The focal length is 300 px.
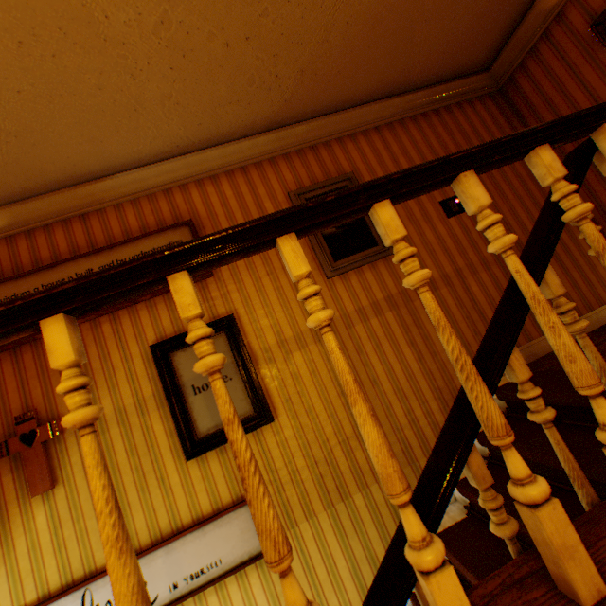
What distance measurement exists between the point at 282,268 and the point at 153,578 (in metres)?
2.63

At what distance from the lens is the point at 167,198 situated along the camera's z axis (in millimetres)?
3031

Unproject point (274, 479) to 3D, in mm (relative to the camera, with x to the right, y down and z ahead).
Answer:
(-237, 1449, 2486)

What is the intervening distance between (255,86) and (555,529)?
10.8ft

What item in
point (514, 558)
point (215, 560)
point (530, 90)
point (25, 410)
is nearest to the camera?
point (514, 558)

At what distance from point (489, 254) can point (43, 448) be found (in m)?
4.40

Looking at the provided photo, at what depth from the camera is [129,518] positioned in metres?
2.33

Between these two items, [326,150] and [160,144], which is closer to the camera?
[160,144]

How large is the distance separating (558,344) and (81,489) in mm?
3165

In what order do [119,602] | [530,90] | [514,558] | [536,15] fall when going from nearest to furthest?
[119,602], [514,558], [536,15], [530,90]

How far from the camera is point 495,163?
1096 millimetres

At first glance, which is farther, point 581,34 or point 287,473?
point 581,34

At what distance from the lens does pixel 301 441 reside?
8.46 ft

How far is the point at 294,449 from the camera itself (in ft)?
8.39

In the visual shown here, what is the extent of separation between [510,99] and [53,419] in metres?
5.84

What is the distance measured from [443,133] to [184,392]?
3.94 metres

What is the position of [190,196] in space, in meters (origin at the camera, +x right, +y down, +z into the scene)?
(-1.13, -1.08, 3.06)

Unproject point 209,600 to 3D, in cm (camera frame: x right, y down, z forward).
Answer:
(-69, 221, 225)

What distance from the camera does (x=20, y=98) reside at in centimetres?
205

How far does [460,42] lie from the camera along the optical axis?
314cm

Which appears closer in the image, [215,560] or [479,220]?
[479,220]

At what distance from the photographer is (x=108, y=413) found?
2500 mm

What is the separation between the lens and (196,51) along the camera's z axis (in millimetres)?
2223
